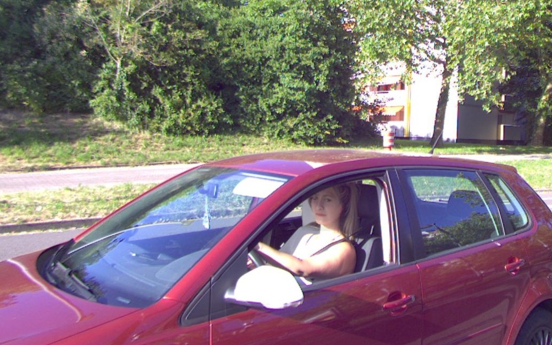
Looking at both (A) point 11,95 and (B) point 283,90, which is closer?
(A) point 11,95

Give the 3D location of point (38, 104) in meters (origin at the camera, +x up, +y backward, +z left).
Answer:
(2.29, -19.39, 8.09)

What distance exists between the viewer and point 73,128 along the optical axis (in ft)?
62.6

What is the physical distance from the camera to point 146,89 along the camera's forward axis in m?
20.6

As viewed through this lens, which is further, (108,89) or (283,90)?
(283,90)

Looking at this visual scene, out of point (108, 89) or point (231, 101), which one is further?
point (231, 101)

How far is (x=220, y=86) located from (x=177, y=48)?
13.5ft

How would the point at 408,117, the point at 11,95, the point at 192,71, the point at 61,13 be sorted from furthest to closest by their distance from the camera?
the point at 408,117
the point at 61,13
the point at 192,71
the point at 11,95

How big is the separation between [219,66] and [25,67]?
6.85m

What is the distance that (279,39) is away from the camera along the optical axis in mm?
22714

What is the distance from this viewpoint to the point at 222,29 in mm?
22756

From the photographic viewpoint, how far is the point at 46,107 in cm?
1988

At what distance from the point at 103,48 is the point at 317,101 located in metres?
8.77

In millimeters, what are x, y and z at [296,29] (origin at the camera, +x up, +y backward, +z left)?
(5862, -22459, -864)

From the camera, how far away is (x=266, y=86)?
21.7 metres

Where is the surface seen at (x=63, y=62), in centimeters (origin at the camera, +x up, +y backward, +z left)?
(389, -2026, 764)

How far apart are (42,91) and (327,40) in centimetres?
1147

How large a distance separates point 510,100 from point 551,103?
404cm

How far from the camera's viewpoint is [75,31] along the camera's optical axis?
2093 centimetres

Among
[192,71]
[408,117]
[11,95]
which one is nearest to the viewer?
[11,95]

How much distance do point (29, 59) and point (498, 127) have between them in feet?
132

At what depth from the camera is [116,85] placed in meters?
20.0

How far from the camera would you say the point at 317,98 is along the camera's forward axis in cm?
2215
